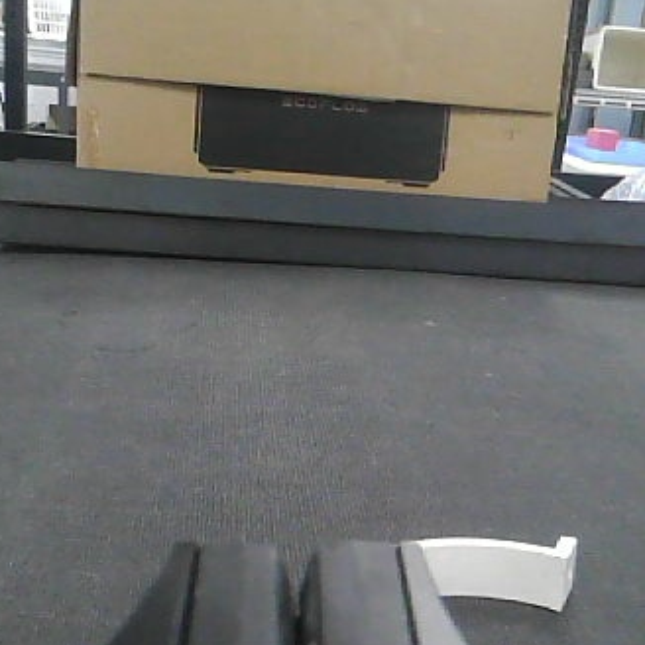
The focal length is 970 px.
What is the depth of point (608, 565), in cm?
46.2
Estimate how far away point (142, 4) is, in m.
0.96
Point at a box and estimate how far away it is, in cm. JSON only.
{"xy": [246, 63], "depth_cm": 96.5}
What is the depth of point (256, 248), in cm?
92.4
